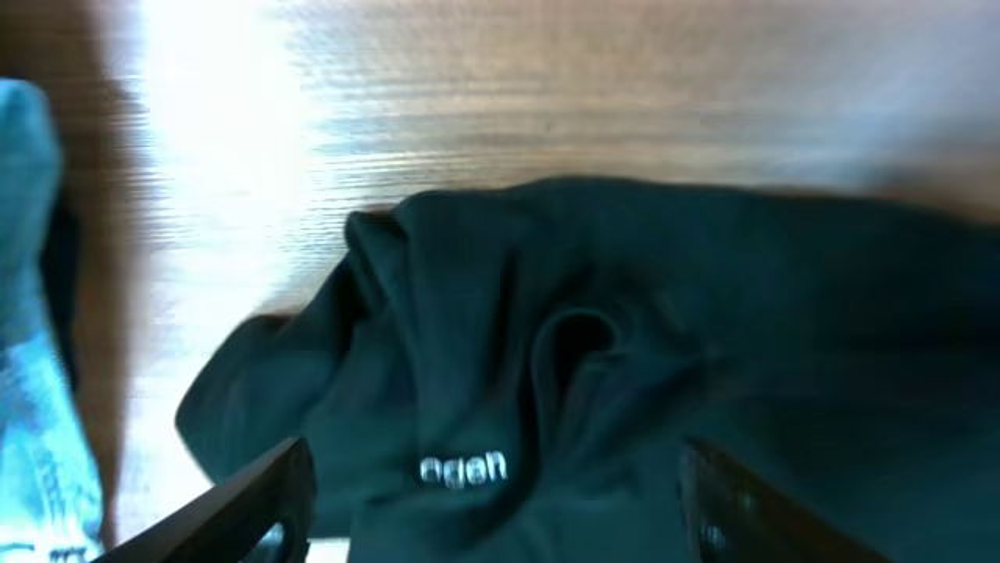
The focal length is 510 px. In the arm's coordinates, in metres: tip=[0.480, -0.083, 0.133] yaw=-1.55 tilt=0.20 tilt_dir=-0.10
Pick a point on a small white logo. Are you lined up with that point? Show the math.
Small white logo: at (477, 469)
Going straight down, the gripper lands at: (492, 318)
Offset right in the image: about -0.005 m
Offset up in the image: about -0.050 m
Image right, in the arm's axes = (cos(yaw), sin(yaw)) = (cos(-1.55), sin(-1.55)) = (0.021, -1.000)
Image up, in the arm's axes = (-sin(yaw), cos(yaw)) = (1.000, 0.021)
Move = offset right * image right + offset up * image up = -0.005 * (0.021, -1.000) + (-0.050) * (1.000, 0.021) = (-0.050, 0.004) m
Target = tip + move = (0.480, -0.083) + (-0.050, 0.004) = (0.430, -0.079) m
Length of the move = sqrt((-0.050)^2 + 0.004^2) = 0.050 m
Lined up (within 0.02 m)? 0.050 >= 0.02, so no
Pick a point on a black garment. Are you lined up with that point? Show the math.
Black garment: at (560, 322)
Going straight down, the gripper lands at: (492, 318)
Offset right in the image: about 0.025 m
Offset up in the image: about -0.005 m
Image right, in the arm's axes = (cos(yaw), sin(yaw)) = (cos(-1.55), sin(-1.55)) = (0.021, -1.000)
Image up, in the arm's axes = (-sin(yaw), cos(yaw)) = (1.000, 0.021)
Move = offset right * image right + offset up * image up = 0.025 * (0.021, -1.000) + (-0.005) * (1.000, 0.021) = (-0.004, -0.025) m
Target = tip + move = (0.480, -0.083) + (-0.004, -0.025) = (0.476, -0.108) m
Length of the move = sqrt((-0.004)^2 + (-0.025)^2) = 0.025 m
Lined up (within 0.02 m)? 0.025 >= 0.02, so no
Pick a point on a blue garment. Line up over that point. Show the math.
Blue garment: at (50, 484)
Going straight down, the gripper lands at: (492, 318)
Offset right in the image: about -0.202 m
Offset up in the image: about -0.094 m
Image right, in the arm's axes = (cos(yaw), sin(yaw)) = (cos(-1.55), sin(-1.55)) = (0.021, -1.000)
Image up, in the arm's axes = (-sin(yaw), cos(yaw)) = (1.000, 0.021)
Move = offset right * image right + offset up * image up = -0.202 * (0.021, -1.000) + (-0.094) * (1.000, 0.021) = (-0.098, 0.200) m
Target = tip + move = (0.480, -0.083) + (-0.098, 0.200) = (0.382, 0.117) m
Length of the move = sqrt((-0.098)^2 + 0.200^2) = 0.223 m
Lined up to begin with (within 0.02 m)? 0.223 >= 0.02, so no
